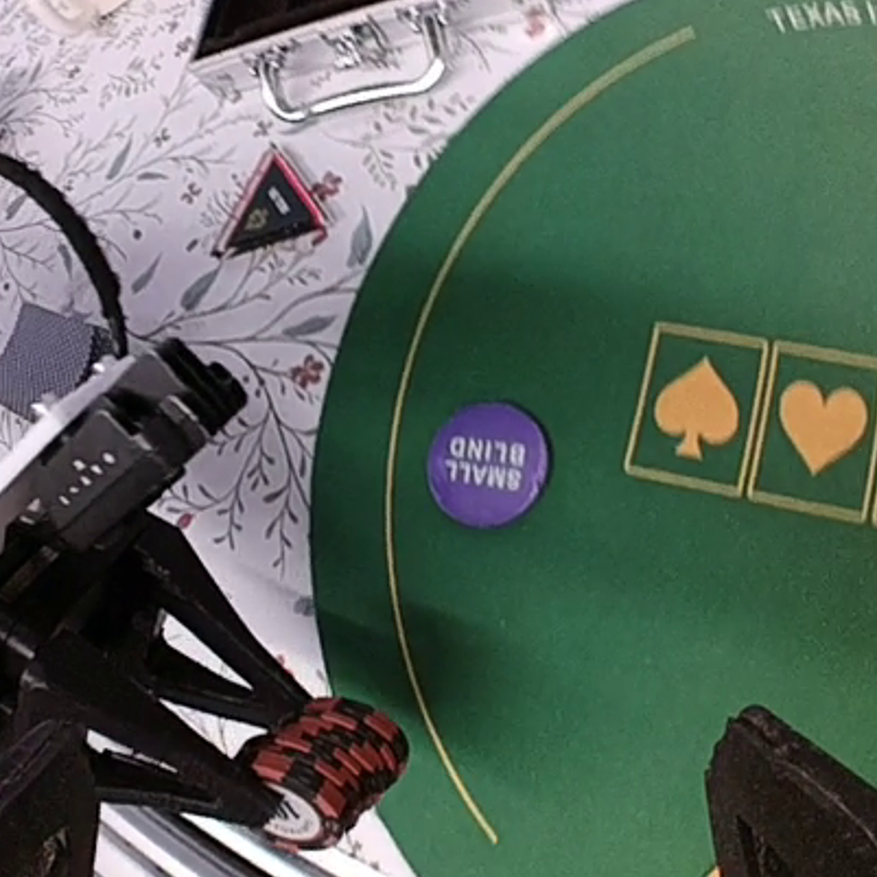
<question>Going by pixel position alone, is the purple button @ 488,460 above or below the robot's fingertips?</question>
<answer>above</answer>
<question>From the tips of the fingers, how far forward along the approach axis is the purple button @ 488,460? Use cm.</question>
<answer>17.3 centimeters</answer>
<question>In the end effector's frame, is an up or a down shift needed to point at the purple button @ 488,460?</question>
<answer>down</answer>
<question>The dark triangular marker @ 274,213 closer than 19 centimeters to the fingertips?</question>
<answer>no</answer>
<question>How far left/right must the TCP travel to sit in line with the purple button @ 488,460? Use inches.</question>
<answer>1.4 inches to the right</answer>
